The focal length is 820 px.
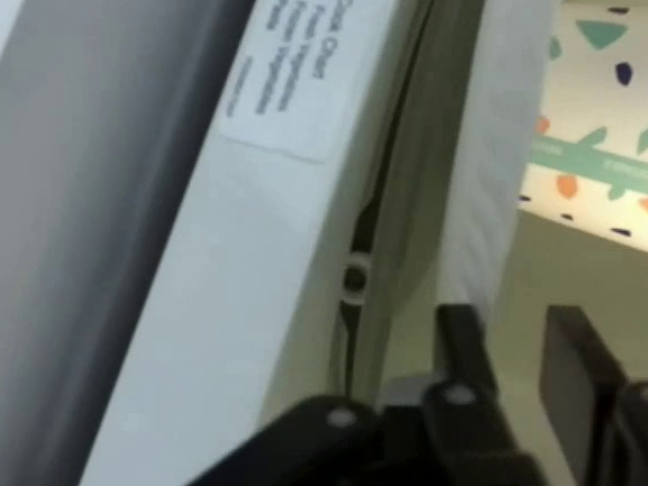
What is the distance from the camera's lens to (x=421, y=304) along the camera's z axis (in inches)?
8.91

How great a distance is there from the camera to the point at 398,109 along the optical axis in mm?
219

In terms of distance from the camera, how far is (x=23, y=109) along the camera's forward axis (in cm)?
14.1

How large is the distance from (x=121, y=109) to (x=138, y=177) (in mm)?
19

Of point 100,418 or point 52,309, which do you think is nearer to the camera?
point 52,309

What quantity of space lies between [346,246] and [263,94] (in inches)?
1.63

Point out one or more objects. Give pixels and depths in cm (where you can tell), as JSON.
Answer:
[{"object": "pale strip", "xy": [499, 137]}, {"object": "printed label", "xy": [308, 14], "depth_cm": 17.6}]

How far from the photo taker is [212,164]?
0.559 ft

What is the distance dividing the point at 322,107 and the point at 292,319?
0.145 ft

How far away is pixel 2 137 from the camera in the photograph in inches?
5.41

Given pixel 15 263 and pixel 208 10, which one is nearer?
pixel 15 263

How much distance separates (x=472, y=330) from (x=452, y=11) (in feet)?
0.321

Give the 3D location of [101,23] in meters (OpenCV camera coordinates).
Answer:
(-0.041, -0.041, 0.157)

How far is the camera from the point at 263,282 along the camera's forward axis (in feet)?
0.534

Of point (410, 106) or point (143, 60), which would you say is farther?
point (410, 106)

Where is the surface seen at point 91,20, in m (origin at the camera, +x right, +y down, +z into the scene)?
(-0.042, -0.041, 0.153)

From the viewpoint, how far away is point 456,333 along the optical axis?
150 mm

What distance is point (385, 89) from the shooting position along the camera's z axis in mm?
189
